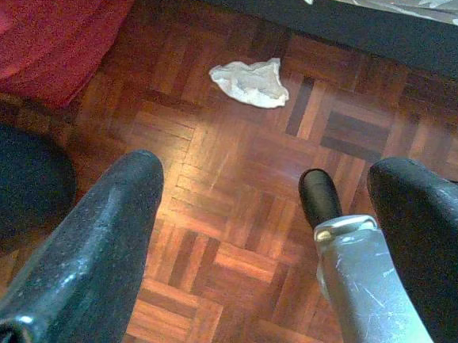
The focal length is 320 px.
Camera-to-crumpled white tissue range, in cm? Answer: 66.9cm
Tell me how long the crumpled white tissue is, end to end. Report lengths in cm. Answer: 13.1cm
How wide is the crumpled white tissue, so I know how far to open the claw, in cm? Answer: 8.6cm
